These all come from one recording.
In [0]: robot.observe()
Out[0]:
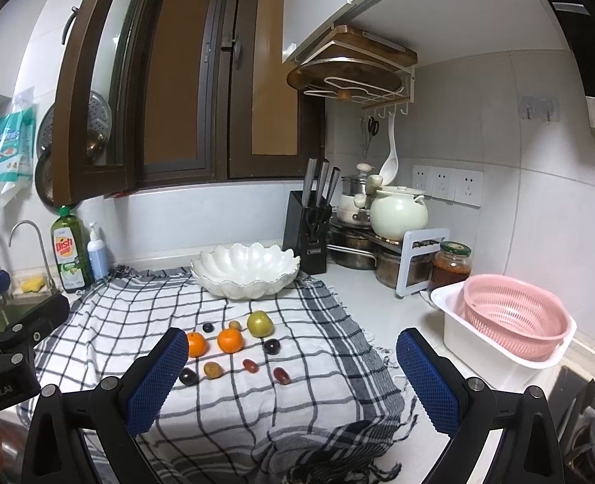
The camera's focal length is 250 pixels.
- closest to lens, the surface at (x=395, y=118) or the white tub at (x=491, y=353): The white tub at (x=491, y=353)
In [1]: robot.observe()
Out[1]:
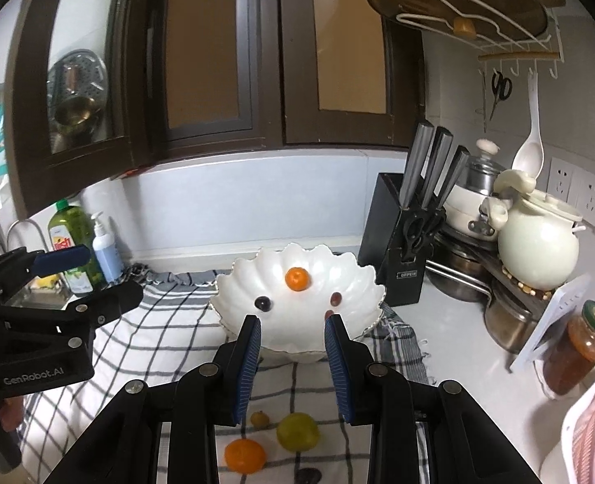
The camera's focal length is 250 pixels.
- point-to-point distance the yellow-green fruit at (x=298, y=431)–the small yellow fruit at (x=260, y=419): 6 cm
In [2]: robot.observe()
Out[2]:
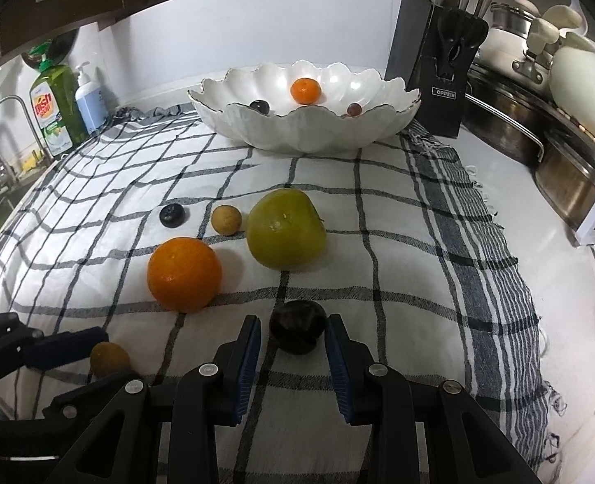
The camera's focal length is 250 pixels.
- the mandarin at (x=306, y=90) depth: 33 cm
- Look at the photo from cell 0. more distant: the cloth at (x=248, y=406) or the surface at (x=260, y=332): The surface at (x=260, y=332)
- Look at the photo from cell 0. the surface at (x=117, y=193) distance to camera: 63 cm
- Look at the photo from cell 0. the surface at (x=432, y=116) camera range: 61 cm
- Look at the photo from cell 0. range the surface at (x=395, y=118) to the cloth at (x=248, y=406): 89 cm
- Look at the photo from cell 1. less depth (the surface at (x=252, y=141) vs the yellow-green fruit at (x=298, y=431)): The yellow-green fruit at (x=298, y=431)
